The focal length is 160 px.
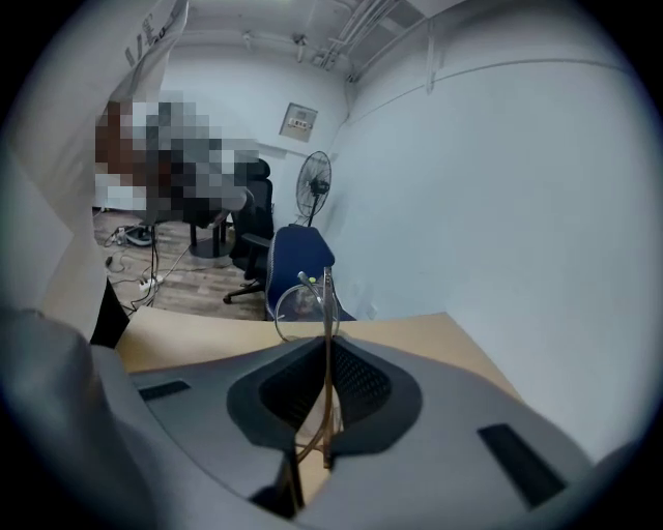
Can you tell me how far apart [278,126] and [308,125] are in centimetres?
50.9

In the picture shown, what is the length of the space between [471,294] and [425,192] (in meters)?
0.61

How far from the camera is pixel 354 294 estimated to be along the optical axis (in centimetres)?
134.2

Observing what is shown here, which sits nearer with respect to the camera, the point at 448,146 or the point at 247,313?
the point at 448,146

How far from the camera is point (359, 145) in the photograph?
65.10 inches

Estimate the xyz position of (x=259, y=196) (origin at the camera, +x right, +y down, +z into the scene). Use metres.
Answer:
(-0.614, -0.550, 1.195)

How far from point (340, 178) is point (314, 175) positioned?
0.44 meters

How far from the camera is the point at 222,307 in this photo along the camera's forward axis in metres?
1.09

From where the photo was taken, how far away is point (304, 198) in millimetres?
2037

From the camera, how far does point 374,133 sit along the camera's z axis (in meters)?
1.38

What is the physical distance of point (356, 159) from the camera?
168.0 centimetres

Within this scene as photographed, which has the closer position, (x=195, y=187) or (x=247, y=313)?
(x=195, y=187)

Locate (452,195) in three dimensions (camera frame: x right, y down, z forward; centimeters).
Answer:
(60.0, -33.1, 63.5)

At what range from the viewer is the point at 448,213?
2.153 feet

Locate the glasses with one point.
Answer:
(307,302)

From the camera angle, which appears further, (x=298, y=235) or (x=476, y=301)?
(x=298, y=235)

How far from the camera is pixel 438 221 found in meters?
0.71

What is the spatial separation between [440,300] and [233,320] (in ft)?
2.63
